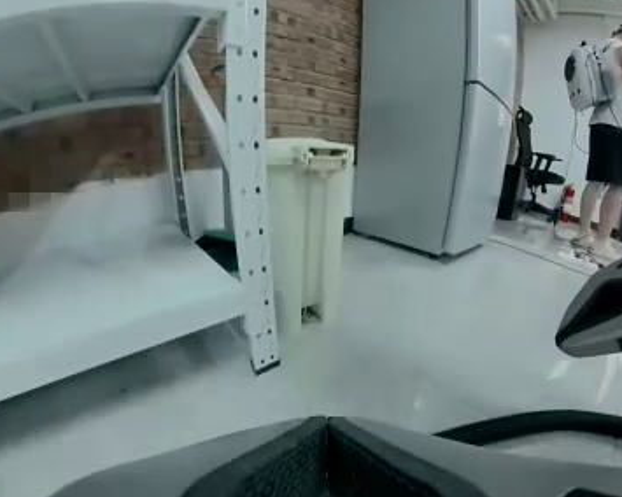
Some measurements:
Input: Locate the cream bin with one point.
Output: (305, 228)
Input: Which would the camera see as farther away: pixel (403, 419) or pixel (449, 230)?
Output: Pixel (449, 230).
